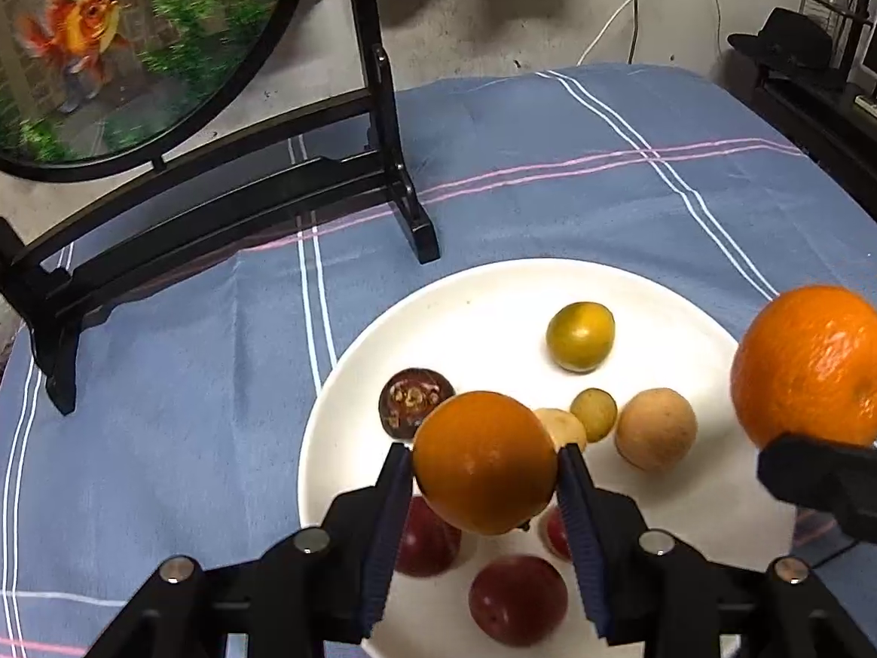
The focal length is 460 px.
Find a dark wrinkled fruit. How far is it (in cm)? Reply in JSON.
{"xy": [413, 393], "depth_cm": 23.7}
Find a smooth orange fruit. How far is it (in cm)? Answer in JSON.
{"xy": [819, 359], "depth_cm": 7.8}
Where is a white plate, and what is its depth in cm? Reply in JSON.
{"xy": [475, 325], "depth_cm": 27.6}
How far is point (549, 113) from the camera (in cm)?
42.4
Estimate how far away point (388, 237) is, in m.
0.35
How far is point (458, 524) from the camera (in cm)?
10.9
